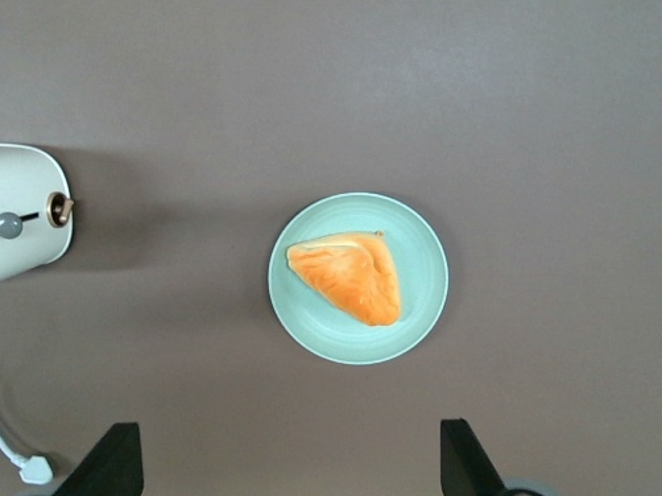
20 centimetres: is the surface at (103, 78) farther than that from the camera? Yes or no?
Yes
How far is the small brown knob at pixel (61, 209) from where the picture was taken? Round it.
54 centimetres
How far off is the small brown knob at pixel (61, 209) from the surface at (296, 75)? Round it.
29 centimetres
